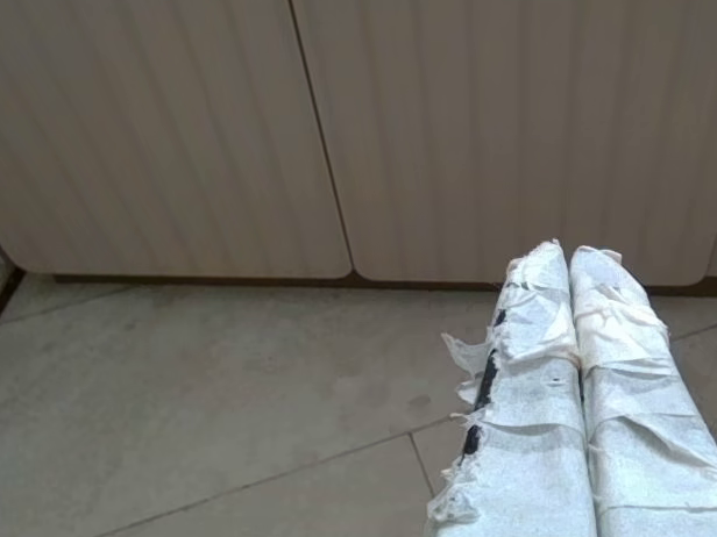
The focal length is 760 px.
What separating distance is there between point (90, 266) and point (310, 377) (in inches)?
11.98

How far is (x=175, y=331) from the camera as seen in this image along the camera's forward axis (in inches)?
38.99

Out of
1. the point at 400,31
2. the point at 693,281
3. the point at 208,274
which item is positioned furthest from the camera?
the point at 208,274

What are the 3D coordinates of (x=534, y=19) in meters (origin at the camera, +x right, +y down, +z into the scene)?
(0.150, -0.210, 0.638)

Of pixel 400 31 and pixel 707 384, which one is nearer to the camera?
pixel 400 31

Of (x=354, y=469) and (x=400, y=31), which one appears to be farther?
(x=354, y=469)

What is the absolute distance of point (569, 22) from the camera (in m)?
0.63

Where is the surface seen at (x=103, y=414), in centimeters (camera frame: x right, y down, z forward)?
(-28.2, 16.8, 91.8)

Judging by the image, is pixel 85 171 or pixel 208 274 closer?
pixel 85 171

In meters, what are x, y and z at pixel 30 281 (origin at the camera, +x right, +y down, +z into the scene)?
(-0.417, 0.021, 1.087)

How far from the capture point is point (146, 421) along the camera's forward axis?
0.90 meters

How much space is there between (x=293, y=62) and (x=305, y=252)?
10.16 inches

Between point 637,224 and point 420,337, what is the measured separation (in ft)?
0.96

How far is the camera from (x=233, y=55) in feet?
2.37

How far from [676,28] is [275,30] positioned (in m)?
0.34

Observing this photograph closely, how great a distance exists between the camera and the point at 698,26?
2.002ft

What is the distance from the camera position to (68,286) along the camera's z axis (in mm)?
1070

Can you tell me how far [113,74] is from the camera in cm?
76.2

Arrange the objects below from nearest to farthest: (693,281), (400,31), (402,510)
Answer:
(400,31) → (402,510) → (693,281)

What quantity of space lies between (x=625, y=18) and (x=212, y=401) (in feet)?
1.98

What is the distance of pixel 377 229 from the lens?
0.86 m

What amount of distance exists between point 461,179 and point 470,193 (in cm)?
2.1

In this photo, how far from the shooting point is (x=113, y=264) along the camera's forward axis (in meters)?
0.98
